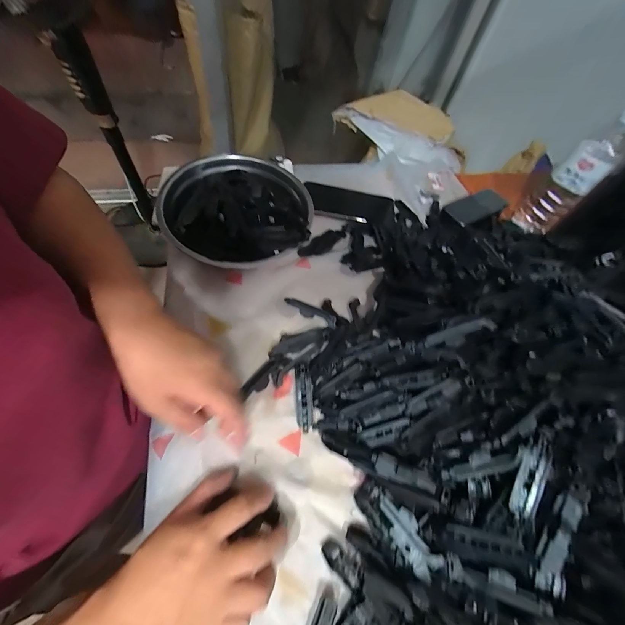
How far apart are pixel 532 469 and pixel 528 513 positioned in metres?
0.036

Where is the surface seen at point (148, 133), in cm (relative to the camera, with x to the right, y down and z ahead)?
(-83.9, -91.5, 151.2)

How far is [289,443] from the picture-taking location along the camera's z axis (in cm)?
32.2

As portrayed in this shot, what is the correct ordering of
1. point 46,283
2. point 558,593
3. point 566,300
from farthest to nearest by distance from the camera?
point 566,300
point 558,593
point 46,283

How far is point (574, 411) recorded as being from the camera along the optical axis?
0.891ft

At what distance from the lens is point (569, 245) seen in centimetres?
47.9

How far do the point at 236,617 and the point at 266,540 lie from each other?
0.163 feet

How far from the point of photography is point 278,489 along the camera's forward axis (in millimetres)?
299

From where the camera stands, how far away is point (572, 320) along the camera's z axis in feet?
0.989

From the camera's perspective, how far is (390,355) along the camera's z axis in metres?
0.349

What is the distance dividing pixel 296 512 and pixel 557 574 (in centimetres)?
22.2

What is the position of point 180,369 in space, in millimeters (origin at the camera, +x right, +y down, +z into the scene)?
(-106, 45, 236)

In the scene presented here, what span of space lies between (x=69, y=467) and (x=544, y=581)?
0.406 meters

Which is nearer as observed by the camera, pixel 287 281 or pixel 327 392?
pixel 327 392

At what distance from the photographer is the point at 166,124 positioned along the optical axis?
150.1 cm

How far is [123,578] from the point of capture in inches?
8.60

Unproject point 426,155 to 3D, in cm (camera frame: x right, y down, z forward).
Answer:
(40.3, -55.4, 104.8)

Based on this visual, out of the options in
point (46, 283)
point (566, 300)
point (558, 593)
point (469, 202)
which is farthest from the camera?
point (469, 202)

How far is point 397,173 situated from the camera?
0.591m

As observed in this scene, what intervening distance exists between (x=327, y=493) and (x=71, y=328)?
0.274 metres

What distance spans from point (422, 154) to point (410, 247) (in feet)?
2.715

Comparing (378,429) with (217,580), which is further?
(378,429)

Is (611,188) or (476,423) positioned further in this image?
(611,188)
